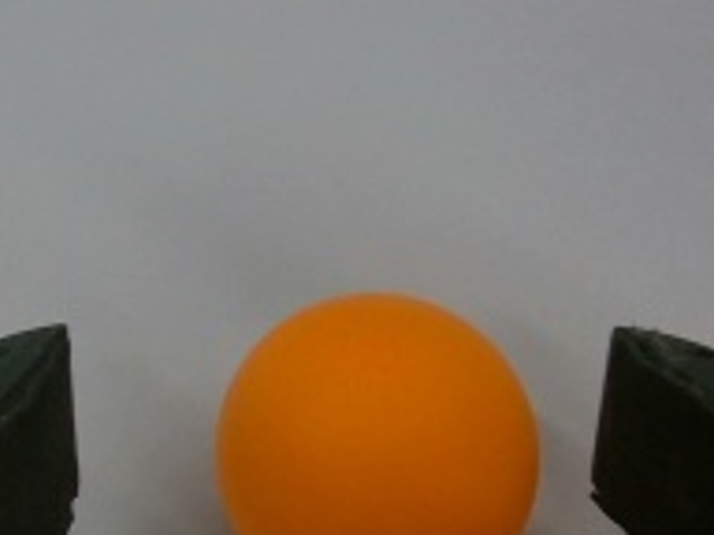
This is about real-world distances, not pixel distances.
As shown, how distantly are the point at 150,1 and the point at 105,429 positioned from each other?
0.329 feet

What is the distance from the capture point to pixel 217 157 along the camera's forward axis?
0.506 feet

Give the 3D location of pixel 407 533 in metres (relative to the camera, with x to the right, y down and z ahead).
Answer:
(0.005, 0.029, 0.087)

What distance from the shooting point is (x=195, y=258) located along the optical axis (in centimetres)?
14.2

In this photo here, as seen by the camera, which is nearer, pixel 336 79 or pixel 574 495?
pixel 574 495

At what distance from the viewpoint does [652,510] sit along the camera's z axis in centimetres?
8.8

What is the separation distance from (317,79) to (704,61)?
79 mm

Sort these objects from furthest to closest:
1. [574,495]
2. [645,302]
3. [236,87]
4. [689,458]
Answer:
[236,87] → [645,302] → [574,495] → [689,458]

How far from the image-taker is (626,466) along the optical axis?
9.2 cm

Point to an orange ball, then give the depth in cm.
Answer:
(381, 451), 8.6 cm

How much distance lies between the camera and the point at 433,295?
140mm

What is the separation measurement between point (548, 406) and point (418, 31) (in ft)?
0.286

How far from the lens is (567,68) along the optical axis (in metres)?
0.173

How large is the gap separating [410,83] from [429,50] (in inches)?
0.41

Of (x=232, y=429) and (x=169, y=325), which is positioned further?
(x=169, y=325)

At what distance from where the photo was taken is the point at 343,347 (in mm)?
92

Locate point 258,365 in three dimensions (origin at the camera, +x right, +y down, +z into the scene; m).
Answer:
(-0.012, 0.012, 0.097)

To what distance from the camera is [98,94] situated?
0.531 ft
